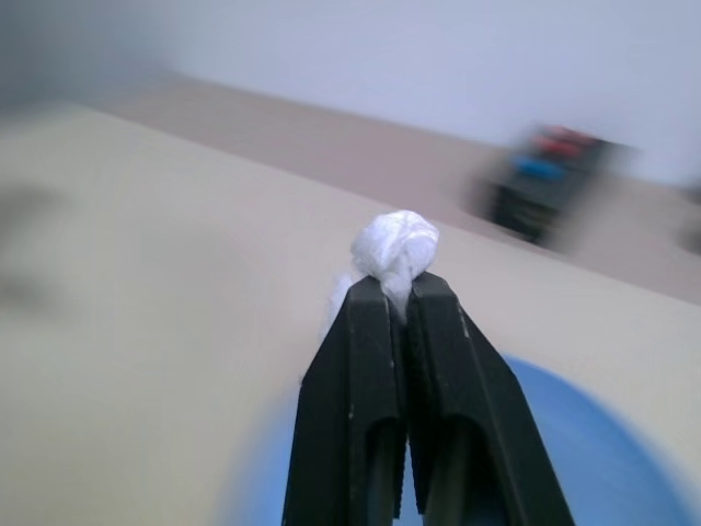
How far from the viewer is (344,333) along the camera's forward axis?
0.072 m

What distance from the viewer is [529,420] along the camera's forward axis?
0.061 meters

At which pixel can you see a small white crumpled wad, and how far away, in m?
(397, 247), 0.091 m

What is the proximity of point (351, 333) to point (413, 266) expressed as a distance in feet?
0.082

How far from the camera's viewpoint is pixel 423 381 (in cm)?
6.6

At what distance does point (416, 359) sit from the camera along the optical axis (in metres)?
0.070

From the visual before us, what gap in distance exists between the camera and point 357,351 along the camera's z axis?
0.216 feet

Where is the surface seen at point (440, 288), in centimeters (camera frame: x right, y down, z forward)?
(1.7, 0.5, 7.8)

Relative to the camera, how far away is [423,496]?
2.71 inches

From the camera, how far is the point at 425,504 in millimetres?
68

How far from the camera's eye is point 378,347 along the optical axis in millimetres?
66

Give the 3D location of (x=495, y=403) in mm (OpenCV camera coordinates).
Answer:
(21, 20, 61)
